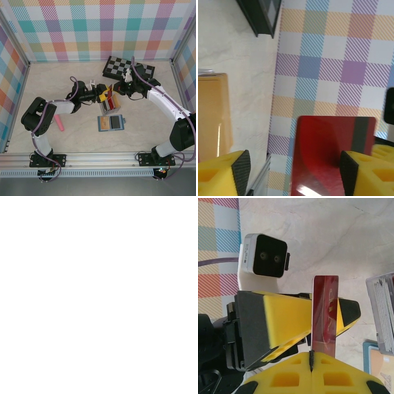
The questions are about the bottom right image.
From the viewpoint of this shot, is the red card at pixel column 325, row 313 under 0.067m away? No
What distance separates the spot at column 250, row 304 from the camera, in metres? 0.128m
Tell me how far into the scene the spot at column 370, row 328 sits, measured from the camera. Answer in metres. 0.280m
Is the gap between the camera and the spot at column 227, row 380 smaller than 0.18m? No
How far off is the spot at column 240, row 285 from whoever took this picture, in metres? 0.182m
